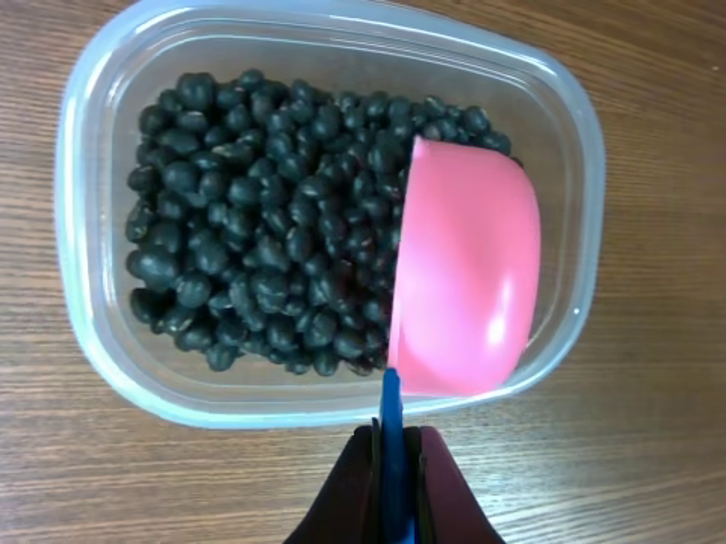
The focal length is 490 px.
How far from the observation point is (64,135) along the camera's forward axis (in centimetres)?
11.7

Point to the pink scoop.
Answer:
(471, 287)

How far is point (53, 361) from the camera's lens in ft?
0.623

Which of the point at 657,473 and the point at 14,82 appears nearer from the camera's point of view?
the point at 14,82

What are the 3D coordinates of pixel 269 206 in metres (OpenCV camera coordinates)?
(-0.028, -0.020, 0.151)

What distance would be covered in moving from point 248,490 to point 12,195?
0.148 meters

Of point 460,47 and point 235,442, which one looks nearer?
point 460,47

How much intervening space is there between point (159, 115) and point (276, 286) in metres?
0.059

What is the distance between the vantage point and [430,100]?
17.5cm

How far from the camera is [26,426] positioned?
0.190 metres

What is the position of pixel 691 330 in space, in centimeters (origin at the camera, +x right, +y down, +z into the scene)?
(20.4, 3.6, 28.9)

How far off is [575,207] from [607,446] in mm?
185

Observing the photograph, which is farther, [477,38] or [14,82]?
[14,82]

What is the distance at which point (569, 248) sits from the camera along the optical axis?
0.169 metres

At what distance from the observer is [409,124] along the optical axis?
0.173 metres

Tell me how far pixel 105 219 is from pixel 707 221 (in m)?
0.313

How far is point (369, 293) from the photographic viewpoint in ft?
0.531

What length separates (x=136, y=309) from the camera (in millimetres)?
141

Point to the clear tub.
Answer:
(102, 348)
